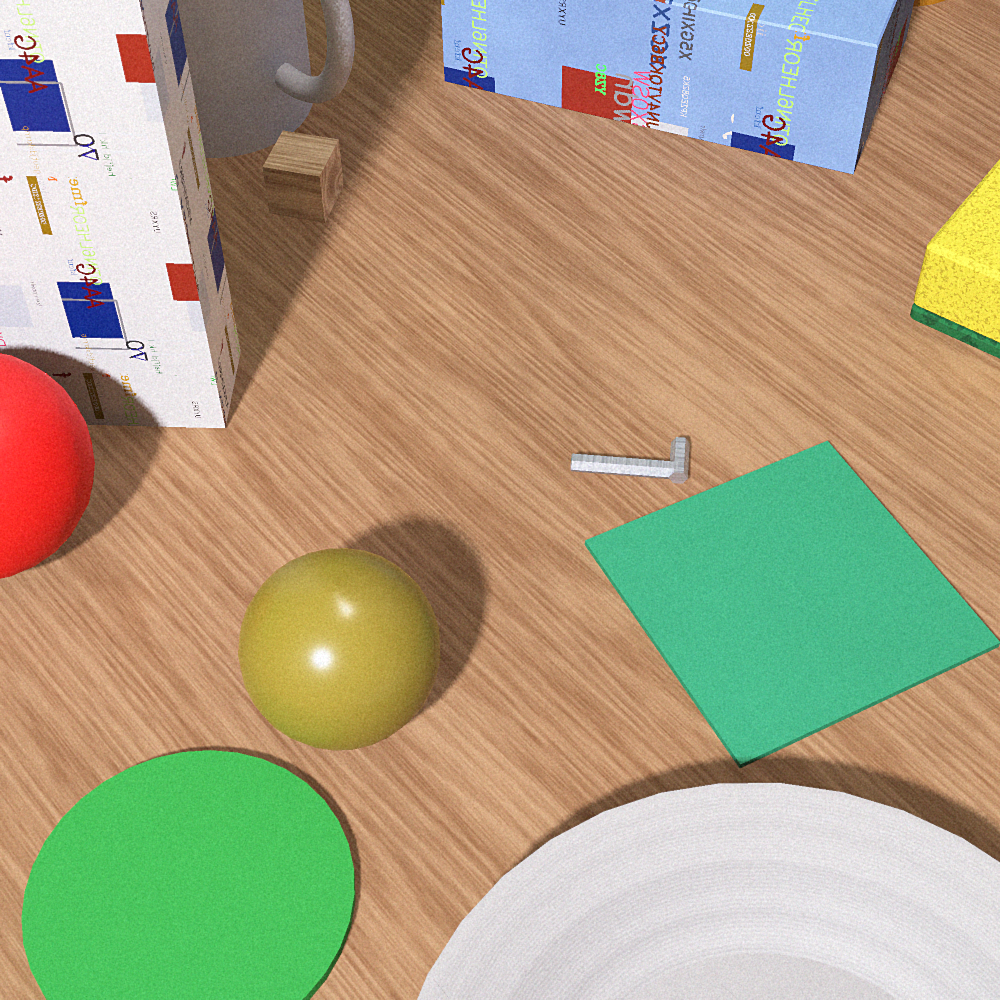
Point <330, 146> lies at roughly 62.6 cm from the camera.
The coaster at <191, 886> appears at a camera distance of 45.2 cm.
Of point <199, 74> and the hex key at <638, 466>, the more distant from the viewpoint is point <199, 74>.
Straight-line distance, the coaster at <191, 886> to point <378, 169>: 30.9 cm.
